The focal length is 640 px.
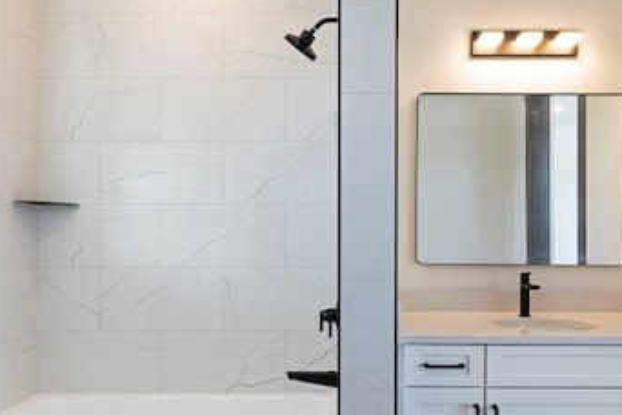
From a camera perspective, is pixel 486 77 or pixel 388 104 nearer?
pixel 388 104

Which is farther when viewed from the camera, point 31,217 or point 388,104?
point 31,217

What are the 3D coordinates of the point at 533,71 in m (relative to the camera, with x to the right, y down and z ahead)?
(1.01, -0.61, 2.86)

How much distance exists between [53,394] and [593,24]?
291 cm

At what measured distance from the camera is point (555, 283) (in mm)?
2818

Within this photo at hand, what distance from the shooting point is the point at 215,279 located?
9.41 ft

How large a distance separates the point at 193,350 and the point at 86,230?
2.32 feet

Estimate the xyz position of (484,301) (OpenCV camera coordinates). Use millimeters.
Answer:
(789, 424, 2835)

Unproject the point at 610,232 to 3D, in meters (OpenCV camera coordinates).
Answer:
(1.35, 0.11, 2.78)

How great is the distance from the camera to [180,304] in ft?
9.45

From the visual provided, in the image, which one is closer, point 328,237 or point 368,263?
point 368,263

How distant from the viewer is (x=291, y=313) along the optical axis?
283cm

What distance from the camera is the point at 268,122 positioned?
2.88m

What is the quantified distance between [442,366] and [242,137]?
1.34 metres

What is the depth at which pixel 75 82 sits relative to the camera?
2.95 metres

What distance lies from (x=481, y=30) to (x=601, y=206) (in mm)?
962

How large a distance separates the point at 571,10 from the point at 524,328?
1.48 m

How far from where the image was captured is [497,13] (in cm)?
288

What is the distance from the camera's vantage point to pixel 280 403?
280cm

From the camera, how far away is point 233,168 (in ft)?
9.46

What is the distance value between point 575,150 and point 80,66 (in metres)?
2.22
